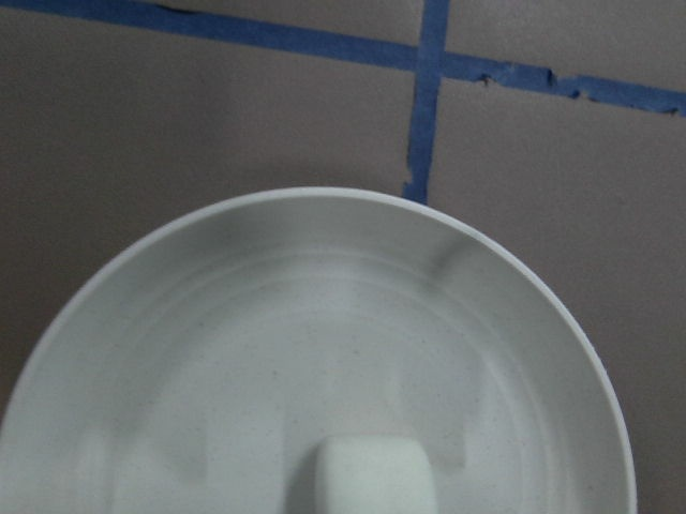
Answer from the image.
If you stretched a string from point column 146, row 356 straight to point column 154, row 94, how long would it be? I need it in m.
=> 0.097 meters
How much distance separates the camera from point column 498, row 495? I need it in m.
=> 0.186 meters
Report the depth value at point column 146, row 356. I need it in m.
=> 0.174 meters
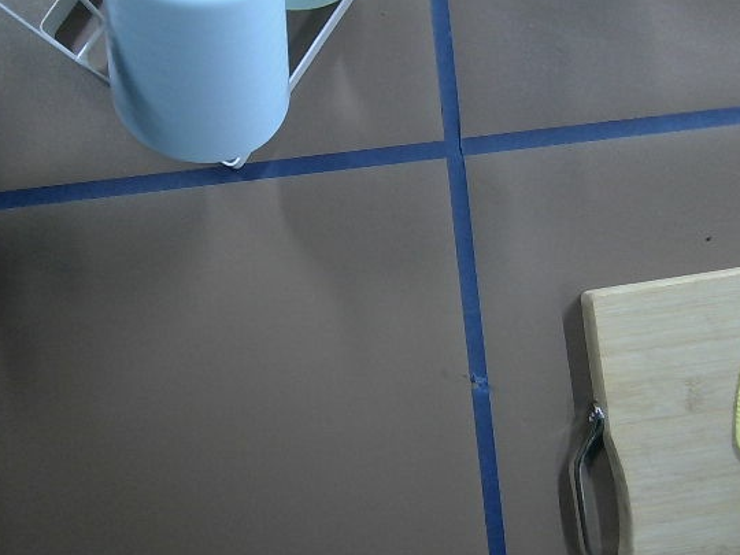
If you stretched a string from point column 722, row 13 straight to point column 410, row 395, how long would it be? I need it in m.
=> 0.271 meters
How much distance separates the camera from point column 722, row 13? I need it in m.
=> 0.352 meters
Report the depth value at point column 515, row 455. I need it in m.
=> 0.354 meters
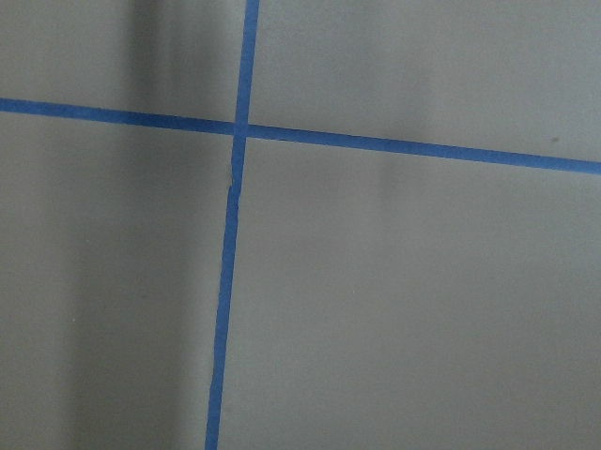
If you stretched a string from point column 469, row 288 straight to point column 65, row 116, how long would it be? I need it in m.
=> 0.346 meters
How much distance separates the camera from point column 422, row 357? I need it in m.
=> 0.359 meters
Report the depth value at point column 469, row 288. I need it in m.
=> 0.358 meters
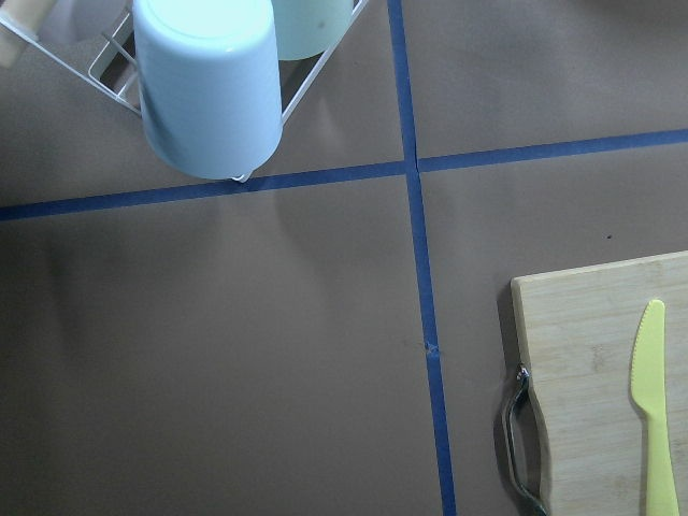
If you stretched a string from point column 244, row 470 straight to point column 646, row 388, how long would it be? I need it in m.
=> 0.282 meters
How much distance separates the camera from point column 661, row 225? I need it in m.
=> 0.353 meters
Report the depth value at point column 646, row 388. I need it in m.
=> 0.338 meters
